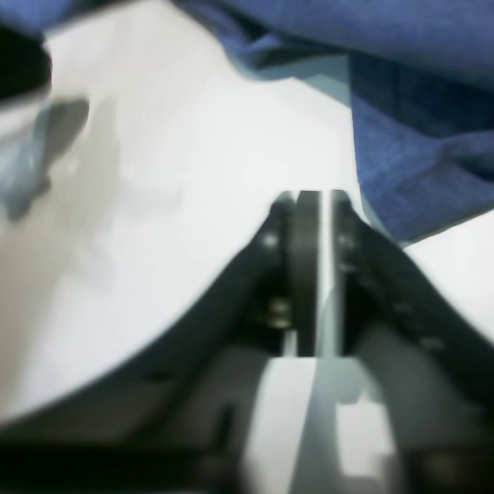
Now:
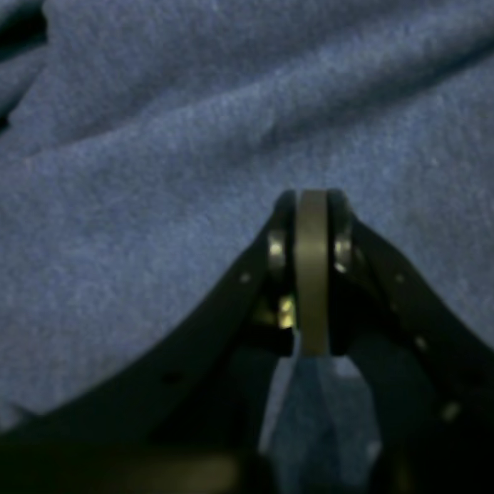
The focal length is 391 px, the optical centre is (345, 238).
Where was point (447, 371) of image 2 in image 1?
on the gripper
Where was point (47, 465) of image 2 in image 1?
on the gripper
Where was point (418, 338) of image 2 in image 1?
on the gripper
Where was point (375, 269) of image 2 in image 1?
on the gripper
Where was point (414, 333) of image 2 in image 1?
on the gripper
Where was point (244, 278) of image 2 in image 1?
on the gripper
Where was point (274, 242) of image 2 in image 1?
on the gripper
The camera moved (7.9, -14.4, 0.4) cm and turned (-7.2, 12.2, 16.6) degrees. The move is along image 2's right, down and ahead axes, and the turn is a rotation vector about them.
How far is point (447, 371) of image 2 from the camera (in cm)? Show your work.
In image 1: it moves with the camera, so can't triangulate
Depth ≈ 5.9 cm
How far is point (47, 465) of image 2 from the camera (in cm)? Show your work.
In image 1: it moves with the camera, so can't triangulate
Depth ≈ 3.6 cm
